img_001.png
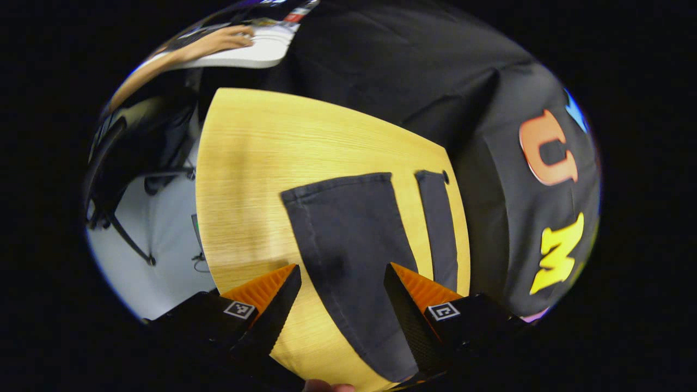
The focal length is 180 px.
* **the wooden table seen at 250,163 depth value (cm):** 16.4
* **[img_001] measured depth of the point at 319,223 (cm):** 19.3
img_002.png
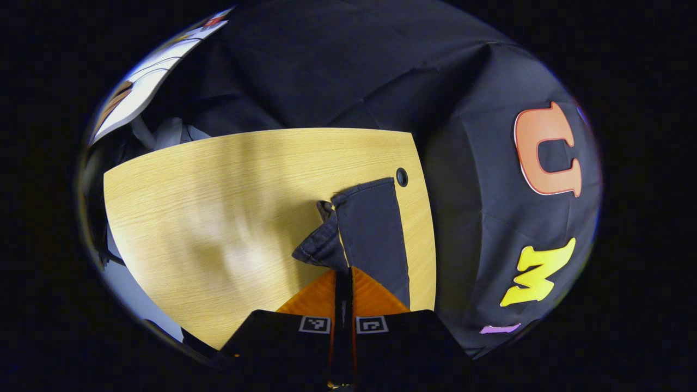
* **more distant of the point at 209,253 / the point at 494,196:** point at 494,196
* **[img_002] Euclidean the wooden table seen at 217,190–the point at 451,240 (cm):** 62.2
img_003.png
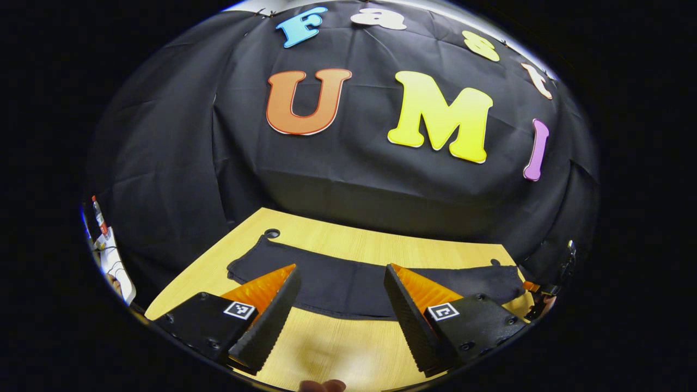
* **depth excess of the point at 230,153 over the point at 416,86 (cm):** 18.5
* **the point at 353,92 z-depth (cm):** 45.2
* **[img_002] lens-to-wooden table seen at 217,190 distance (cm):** 17.9
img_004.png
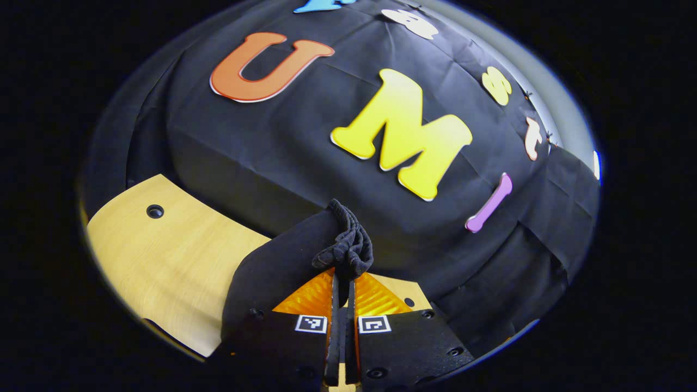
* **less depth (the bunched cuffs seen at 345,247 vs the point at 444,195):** bunched cuffs seen at 345,247
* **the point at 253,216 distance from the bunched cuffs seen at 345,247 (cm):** 39.5
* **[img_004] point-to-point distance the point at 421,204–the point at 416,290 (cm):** 43.4
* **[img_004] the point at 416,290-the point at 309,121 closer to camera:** point at 309,121
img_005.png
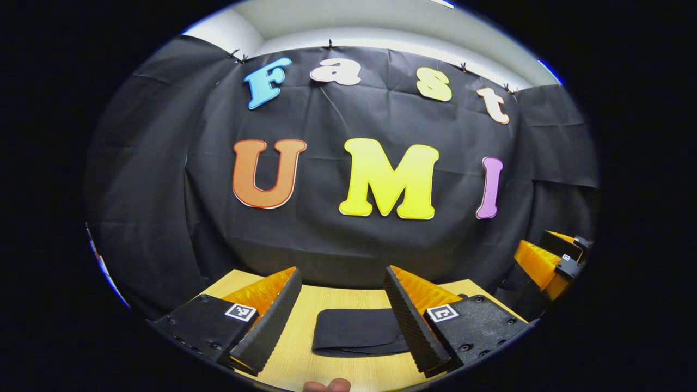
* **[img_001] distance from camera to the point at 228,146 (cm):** 15.0
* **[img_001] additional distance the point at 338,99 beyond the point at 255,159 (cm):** 42.0
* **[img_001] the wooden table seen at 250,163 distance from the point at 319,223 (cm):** 10.8
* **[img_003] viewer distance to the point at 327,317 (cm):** 26.2
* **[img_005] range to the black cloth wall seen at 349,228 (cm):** 56.0
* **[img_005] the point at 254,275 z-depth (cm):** 56.8
